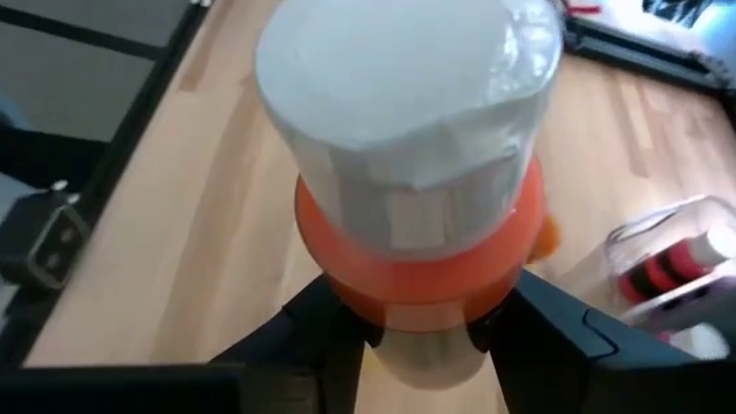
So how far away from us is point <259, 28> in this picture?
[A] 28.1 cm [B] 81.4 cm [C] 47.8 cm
[C] 47.8 cm
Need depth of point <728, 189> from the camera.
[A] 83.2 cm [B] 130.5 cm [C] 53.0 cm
[C] 53.0 cm
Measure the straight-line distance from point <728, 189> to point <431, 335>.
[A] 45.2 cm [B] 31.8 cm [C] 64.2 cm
[C] 64.2 cm
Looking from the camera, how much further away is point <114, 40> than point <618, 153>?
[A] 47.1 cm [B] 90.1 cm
[B] 90.1 cm
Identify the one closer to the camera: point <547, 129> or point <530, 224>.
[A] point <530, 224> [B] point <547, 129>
[A] point <530, 224>
